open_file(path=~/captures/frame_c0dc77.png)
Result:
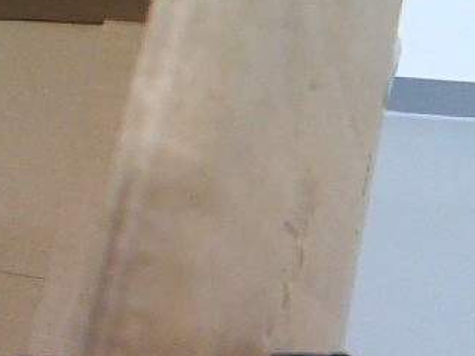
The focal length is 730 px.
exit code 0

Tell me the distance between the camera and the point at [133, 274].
7.0 cm

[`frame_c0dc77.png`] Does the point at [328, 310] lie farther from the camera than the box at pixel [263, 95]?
Yes

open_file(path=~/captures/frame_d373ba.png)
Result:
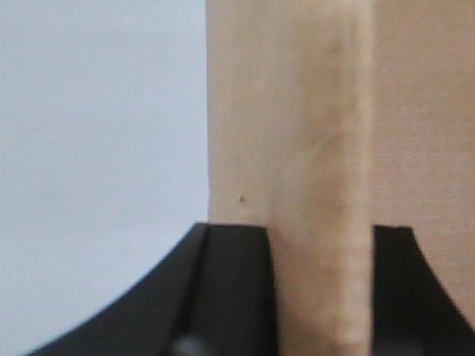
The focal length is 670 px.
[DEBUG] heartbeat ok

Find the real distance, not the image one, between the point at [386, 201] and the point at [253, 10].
23.5 cm

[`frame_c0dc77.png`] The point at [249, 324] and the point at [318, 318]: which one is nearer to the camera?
The point at [249, 324]

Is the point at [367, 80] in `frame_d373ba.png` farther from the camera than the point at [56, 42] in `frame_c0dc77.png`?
No

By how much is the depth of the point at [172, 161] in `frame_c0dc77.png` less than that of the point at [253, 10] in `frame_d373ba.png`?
4.2 cm

